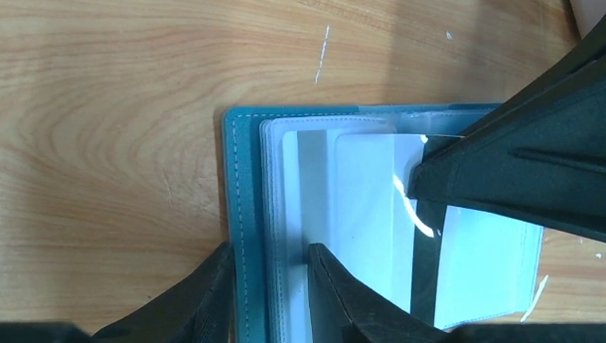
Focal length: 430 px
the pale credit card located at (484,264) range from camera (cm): 20
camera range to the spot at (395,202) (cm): 17
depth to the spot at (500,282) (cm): 21
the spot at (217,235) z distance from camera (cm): 15
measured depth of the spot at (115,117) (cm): 13
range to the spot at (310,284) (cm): 14
